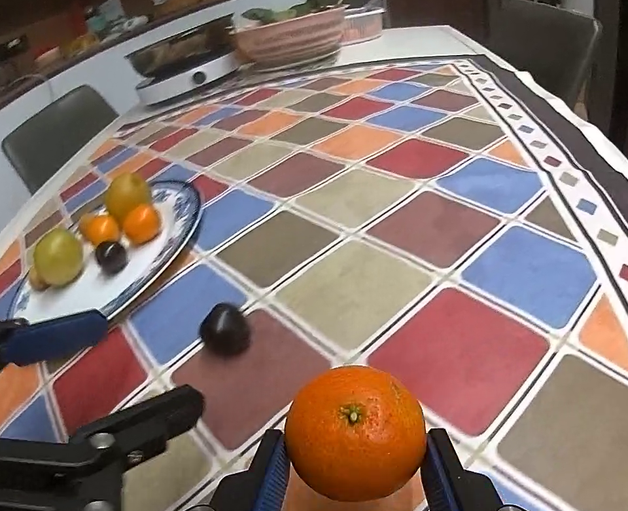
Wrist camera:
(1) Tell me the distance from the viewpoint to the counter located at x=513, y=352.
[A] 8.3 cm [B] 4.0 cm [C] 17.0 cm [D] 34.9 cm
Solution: C
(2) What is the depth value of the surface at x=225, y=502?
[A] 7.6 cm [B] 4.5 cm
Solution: A
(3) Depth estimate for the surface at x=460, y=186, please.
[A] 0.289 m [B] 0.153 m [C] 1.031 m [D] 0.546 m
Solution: A
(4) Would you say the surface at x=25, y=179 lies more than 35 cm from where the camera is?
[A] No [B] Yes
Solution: B
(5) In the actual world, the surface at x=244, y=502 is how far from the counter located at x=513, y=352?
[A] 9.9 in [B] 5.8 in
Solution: B
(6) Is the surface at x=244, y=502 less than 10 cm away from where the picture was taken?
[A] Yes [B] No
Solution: A
